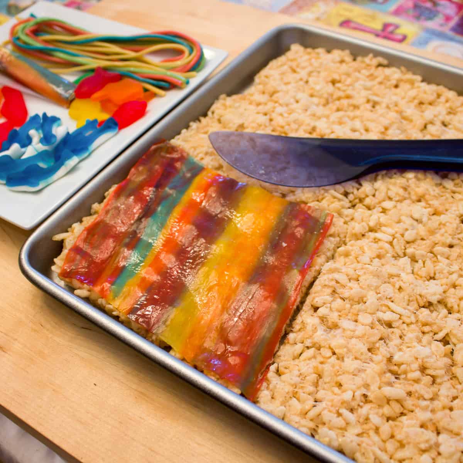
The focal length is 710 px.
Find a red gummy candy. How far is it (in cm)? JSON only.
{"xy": [95, 83], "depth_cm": 45.8}
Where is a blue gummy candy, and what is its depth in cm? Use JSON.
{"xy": [58, 156], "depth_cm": 41.4}
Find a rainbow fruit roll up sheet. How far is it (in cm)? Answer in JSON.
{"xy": [200, 263], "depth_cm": 36.2}
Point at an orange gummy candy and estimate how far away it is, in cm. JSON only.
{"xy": [120, 92], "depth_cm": 45.5}
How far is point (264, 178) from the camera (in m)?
0.398
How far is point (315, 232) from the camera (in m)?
0.370
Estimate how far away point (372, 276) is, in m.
0.356
